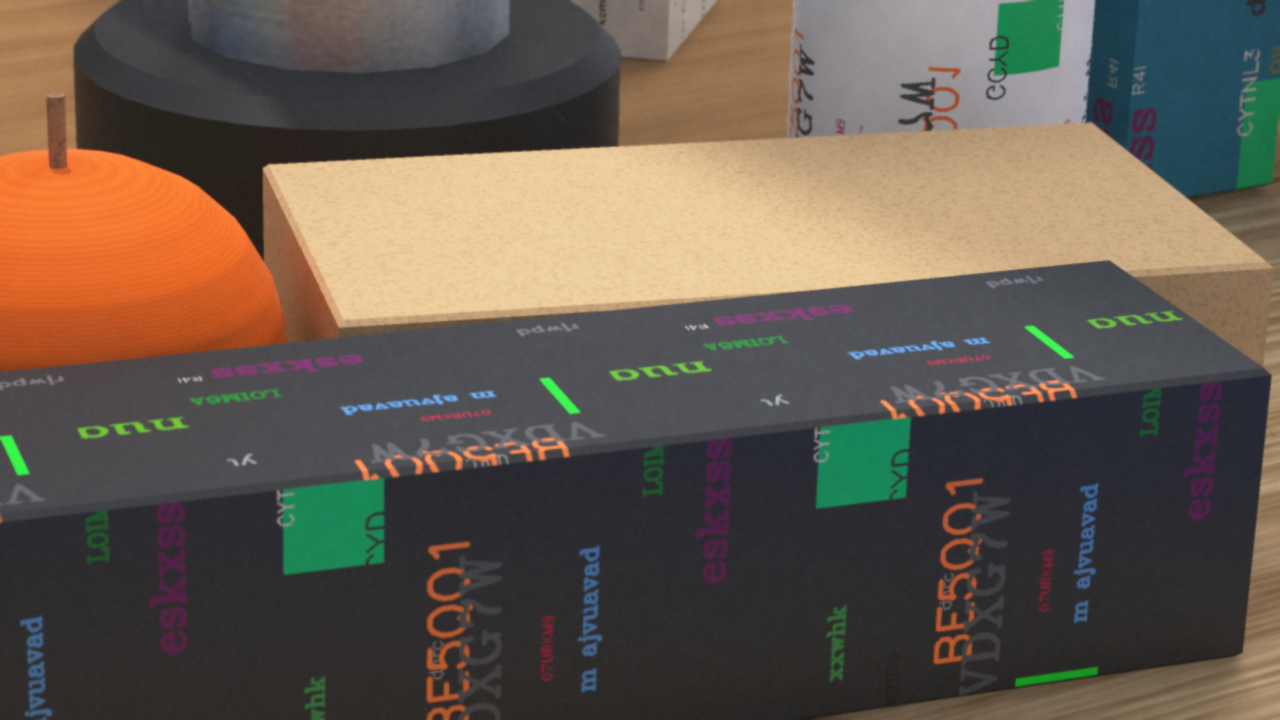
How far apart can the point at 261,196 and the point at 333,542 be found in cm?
17.4

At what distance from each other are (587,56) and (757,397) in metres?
0.178

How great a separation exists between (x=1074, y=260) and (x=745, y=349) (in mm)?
68

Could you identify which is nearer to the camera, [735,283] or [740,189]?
[735,283]

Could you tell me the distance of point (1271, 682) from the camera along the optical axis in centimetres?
44.8

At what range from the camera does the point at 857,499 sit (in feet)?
1.389

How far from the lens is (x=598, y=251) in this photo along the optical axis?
0.482 metres

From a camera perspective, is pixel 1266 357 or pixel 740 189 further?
pixel 1266 357

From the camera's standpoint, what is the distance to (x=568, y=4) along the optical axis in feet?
2.040

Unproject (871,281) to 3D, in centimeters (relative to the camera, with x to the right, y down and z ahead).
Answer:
(3.3, -1.1, 47.4)

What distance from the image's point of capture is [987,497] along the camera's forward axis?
0.430 metres

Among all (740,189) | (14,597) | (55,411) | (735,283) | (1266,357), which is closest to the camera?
(14,597)

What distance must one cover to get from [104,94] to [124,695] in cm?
20.2

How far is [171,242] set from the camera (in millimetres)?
448

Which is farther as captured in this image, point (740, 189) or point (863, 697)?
point (740, 189)

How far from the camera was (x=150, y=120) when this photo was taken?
1.867ft

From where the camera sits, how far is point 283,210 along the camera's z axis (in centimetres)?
49.8

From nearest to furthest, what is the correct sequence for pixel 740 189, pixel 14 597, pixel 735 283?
pixel 14 597 → pixel 735 283 → pixel 740 189

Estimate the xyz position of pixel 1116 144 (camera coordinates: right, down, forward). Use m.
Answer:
(0.077, -0.035, 0.538)

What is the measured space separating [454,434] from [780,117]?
0.279 meters

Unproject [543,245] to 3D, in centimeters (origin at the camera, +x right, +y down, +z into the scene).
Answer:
(-1.4, -1.7, 48.4)

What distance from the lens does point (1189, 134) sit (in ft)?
2.065

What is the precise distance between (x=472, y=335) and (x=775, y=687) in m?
0.062
